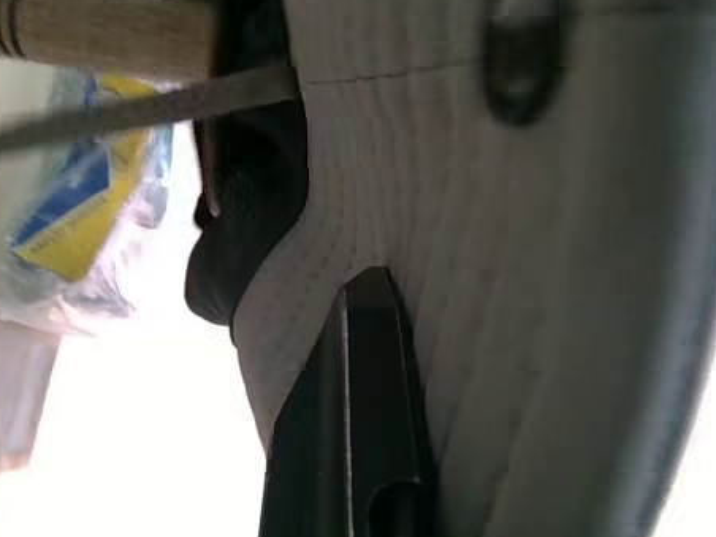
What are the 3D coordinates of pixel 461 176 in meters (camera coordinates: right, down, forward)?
(0.011, -0.010, 0.070)

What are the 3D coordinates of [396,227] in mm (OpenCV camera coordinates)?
(5, -6, 85)

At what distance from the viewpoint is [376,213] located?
92mm

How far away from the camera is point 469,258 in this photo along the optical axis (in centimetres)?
7.0

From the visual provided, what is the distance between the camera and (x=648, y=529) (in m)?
0.064

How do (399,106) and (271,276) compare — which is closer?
(399,106)

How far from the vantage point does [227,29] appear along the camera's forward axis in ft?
0.411

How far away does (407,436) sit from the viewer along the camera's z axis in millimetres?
65

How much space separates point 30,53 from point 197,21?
0.039 meters

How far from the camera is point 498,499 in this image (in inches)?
2.53

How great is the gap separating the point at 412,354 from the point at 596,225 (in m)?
0.026

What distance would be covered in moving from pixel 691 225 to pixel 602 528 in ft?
0.098

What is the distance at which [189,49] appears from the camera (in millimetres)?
129

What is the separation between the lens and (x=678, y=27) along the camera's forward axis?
57mm

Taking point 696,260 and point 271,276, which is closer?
point 696,260

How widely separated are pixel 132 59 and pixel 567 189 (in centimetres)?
10.5

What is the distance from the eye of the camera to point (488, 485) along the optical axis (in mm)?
65

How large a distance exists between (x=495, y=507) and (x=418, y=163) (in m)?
0.039

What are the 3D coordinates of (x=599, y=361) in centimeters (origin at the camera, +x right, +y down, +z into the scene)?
(2.3, 0.9, 6.2)

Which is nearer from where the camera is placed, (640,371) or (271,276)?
(640,371)
